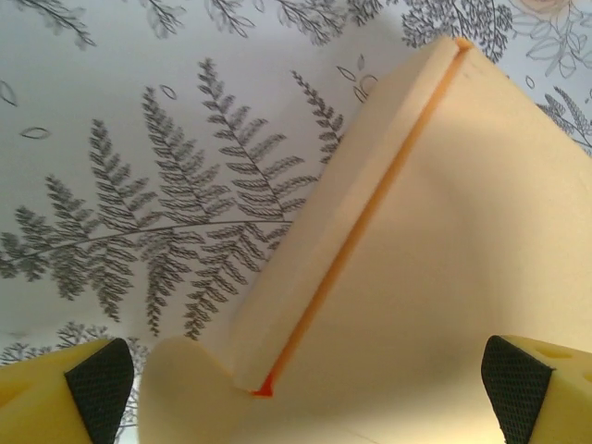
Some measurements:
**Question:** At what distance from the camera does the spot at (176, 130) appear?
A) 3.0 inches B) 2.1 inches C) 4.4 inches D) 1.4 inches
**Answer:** C

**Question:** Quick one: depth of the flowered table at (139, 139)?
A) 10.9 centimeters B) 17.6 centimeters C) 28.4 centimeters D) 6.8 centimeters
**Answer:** A

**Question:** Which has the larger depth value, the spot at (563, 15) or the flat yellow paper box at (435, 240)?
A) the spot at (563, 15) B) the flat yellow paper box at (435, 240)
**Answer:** A

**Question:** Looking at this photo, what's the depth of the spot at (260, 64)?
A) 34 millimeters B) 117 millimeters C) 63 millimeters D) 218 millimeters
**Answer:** B

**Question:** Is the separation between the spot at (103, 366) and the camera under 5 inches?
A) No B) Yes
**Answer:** B

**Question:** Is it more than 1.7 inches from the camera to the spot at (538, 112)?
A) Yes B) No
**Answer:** A

